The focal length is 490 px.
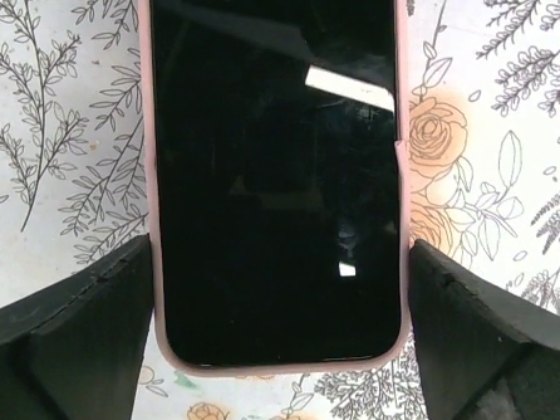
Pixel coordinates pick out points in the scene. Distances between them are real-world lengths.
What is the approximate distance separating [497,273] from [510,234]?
0.055 ft

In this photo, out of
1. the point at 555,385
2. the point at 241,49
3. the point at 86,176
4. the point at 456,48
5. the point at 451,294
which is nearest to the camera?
the point at 555,385

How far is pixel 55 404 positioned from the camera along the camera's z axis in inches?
3.26

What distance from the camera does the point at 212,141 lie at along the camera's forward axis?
0.13m

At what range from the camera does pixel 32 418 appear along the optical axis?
76 mm

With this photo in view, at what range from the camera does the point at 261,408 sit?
21.7cm

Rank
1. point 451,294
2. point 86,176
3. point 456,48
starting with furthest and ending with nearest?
point 86,176
point 456,48
point 451,294

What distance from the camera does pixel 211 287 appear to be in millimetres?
140

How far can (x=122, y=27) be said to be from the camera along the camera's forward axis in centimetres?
15.9

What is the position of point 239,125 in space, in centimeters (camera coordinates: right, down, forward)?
(-1.1, -2.3, 13.3)

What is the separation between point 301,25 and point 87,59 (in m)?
0.08

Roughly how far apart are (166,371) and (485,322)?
0.16 meters

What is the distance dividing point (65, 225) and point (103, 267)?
8.3cm

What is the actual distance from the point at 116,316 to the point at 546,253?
15.8 centimetres

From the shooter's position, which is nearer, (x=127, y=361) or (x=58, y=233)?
(x=127, y=361)

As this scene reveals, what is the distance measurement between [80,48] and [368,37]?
9.7 cm

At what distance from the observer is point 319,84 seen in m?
0.13

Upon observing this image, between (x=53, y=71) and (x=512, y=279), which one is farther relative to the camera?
(x=512, y=279)

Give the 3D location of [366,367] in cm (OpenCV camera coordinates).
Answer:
(2.5, 4.6, 14.6)

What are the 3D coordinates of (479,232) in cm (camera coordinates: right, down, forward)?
(7.5, 0.8, 18.3)

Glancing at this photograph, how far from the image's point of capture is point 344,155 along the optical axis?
0.14 metres

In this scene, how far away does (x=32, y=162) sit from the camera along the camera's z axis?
178 millimetres

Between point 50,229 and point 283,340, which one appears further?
point 50,229
